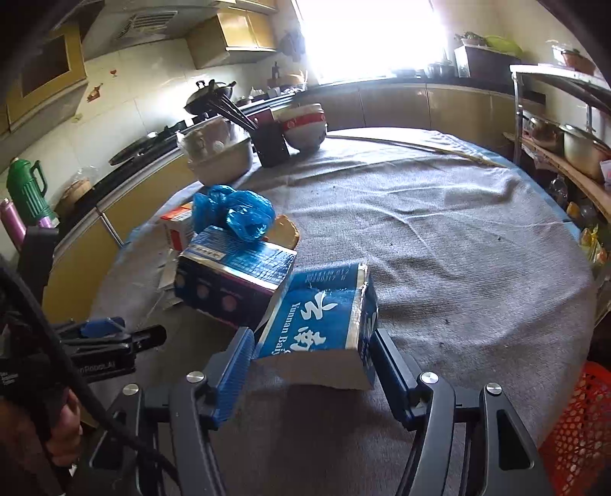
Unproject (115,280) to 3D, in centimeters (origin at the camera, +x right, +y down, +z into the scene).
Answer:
(-36.3, 2.2, 32.9)

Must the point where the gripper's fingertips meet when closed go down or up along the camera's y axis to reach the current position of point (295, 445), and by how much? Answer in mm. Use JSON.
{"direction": "down", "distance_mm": 71}

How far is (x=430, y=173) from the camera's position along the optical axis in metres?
0.31

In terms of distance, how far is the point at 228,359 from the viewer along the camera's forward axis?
0.284 ft

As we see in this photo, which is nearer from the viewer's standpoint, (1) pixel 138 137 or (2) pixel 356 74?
(1) pixel 138 137

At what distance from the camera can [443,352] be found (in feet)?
0.43

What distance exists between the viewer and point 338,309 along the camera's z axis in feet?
0.36

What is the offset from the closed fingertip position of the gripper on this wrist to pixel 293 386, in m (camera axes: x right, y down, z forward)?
(-0.012, 0.043, 0.014)

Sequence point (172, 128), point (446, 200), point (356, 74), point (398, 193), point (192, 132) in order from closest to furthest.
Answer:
point (446, 200), point (398, 193), point (192, 132), point (172, 128), point (356, 74)

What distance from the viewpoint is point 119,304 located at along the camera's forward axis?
0.890 ft

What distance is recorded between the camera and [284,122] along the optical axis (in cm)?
46.9

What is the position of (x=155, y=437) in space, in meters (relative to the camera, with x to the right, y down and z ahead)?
(-0.055, 0.061, 0.054)

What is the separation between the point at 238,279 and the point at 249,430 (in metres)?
0.11

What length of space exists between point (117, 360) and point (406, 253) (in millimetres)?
251

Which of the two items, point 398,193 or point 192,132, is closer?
point 398,193

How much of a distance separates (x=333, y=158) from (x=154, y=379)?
478mm

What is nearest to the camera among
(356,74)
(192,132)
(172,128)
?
(192,132)

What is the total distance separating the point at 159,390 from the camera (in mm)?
66

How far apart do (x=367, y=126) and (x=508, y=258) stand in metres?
1.44

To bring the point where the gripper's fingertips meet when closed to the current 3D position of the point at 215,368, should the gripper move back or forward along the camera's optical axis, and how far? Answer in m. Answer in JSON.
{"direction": "back", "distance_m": 0.049}

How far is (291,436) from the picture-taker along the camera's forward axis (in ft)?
0.39

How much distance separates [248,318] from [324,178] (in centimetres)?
29.1

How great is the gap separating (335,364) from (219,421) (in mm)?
59

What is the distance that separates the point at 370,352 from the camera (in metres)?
0.11

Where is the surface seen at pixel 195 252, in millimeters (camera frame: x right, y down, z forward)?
(-92, -13, 173)

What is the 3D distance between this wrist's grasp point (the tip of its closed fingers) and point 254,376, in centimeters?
6.4

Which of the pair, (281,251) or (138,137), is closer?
(281,251)
